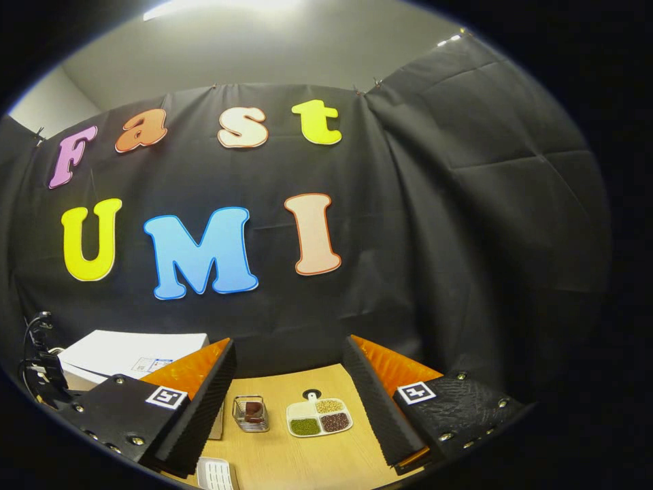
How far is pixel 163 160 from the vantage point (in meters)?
0.521

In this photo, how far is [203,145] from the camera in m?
0.583

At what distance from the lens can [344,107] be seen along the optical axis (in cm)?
81.0

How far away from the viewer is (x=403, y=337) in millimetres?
722

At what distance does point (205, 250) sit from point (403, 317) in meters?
0.740

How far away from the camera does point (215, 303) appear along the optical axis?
584mm

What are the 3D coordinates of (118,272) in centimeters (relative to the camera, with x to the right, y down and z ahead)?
(-64.5, 9.8, 44.1)

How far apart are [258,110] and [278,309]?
851 millimetres

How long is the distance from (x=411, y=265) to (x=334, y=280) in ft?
0.976

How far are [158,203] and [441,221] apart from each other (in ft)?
3.022

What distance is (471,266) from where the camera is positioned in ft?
1.864

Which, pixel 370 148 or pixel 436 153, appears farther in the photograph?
pixel 370 148

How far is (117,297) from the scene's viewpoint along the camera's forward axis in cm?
43.0

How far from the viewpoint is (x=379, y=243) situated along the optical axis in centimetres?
79.4

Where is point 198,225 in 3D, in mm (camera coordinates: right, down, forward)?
(-389, -71, 578)

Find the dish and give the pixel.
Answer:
[318,416]

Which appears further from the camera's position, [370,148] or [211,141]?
[370,148]

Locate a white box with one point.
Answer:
(129, 354)

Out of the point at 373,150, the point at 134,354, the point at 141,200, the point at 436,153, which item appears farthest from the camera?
the point at 373,150
